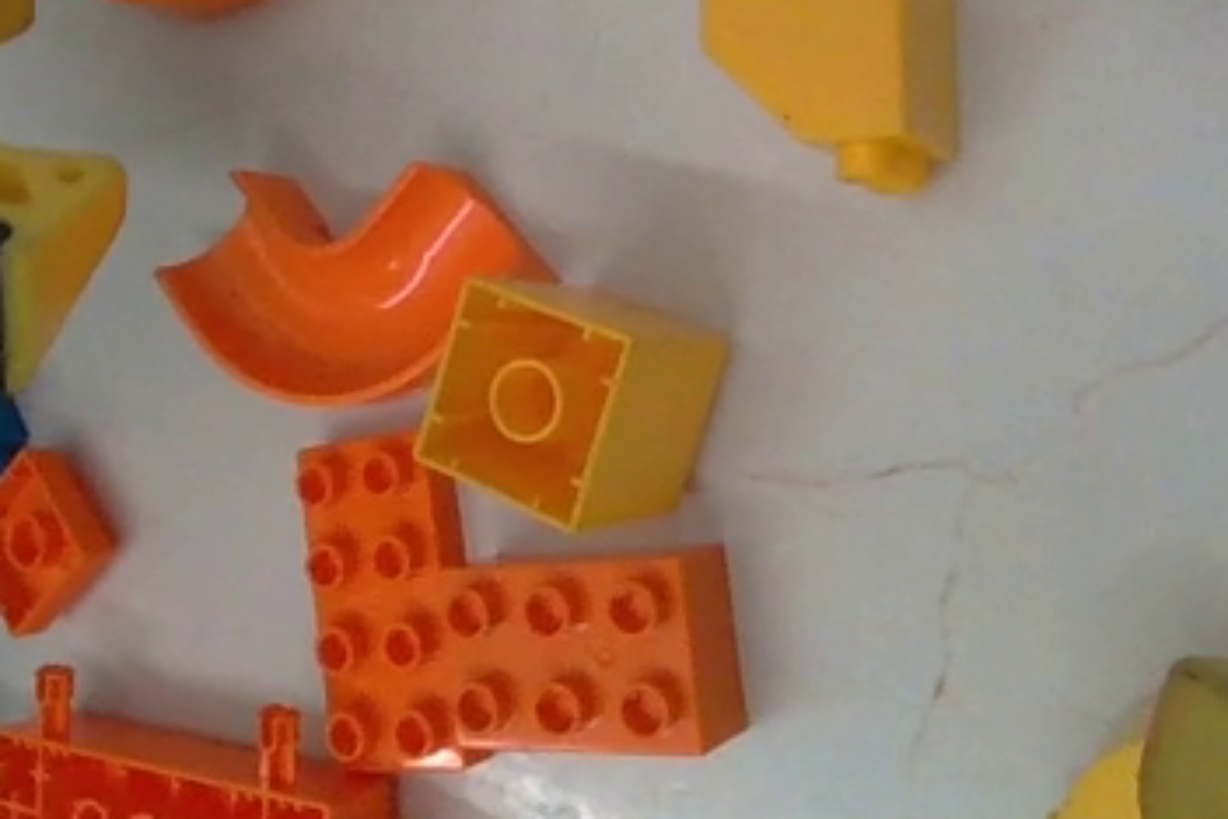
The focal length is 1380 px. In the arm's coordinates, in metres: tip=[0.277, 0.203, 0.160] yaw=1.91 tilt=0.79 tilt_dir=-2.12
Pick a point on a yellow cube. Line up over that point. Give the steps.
Yellow cube: pixel (568, 404)
Where the gripper would land: (966, 536)
Gap right in the picture ≈ -0.051 m
Gap up in the picture ≈ 0.021 m
Picture right, in the arm's axes = (cos(yaw), sin(yaw)) = (cos(1.91), sin(1.91)) = (-0.333, 0.943)
Picture up, in the arm's axes = (-sin(yaw), cos(yaw)) = (-0.943, -0.333)
Move = gap right × picture right + gap up × picture up = -0.051 × (-0.333, 0.943) + 0.021 × (-0.943, -0.333) = (-0.003, -0.055) m
Goal = tip + move = (0.277, 0.203) + (-0.003, -0.055) = (0.274, 0.148) m
Distance to move = √((-0.003)² + (-0.055)²) = 0.055 m
Lined up before moving (within 0.02 m)? 0.055 ≥ 0.02, so no
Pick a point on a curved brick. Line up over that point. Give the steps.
Curved brick: pixel (351, 281)
Where the gripper would land: (966, 536)
Gap right in the picture ≈ -0.113 m
Gap up in the picture ≈ 0.044 m
Picture right, in the arm's axes = (cos(yaw), sin(yaw)) = (cos(1.91), sin(1.91)) = (-0.333, 0.943)
Picture up, in the arm's axes = (-sin(yaw), cos(yaw)) = (-0.943, -0.333)
Move = gap right × picture right + gap up × picture up = -0.113 × (-0.333, 0.943) + 0.044 × (-0.943, -0.333) = (-0.004, -0.121) m
Goal = tip + move = (0.277, 0.203) + (-0.004, -0.121) = (0.273, 0.082) m
Distance to move = √((-0.004)² + (-0.121)²) = 0.121 m
Lined up before moving (within 0.02 m)? 0.121 ≥ 0.02, so no
